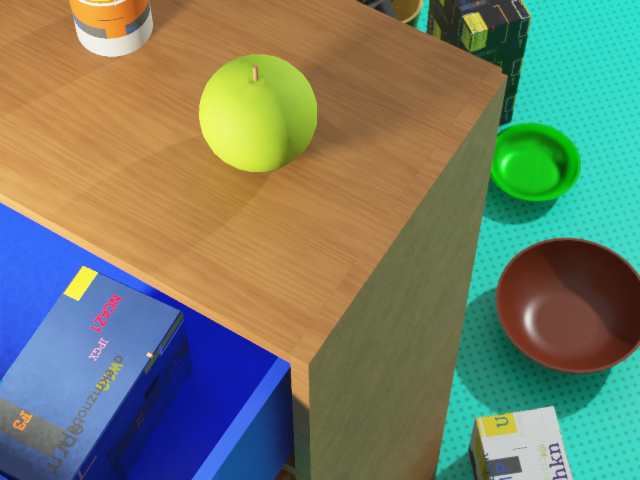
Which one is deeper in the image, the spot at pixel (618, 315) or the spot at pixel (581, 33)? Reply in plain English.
It's the spot at pixel (581, 33).
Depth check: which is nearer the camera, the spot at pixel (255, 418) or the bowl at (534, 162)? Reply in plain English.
The spot at pixel (255, 418) is closest.
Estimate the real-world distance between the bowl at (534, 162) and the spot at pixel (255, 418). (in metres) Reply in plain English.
Roughly 0.80m.
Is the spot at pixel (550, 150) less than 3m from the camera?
Yes
